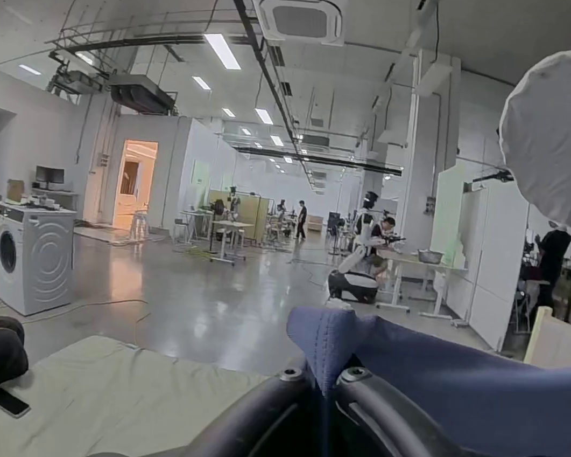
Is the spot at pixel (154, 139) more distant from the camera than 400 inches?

nope

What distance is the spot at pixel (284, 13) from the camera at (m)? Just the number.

2.921

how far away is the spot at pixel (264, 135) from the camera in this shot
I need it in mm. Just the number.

7572

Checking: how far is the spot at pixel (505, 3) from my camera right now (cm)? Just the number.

328.4

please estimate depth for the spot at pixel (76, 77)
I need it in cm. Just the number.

569.5

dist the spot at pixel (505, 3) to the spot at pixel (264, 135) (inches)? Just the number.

241.7

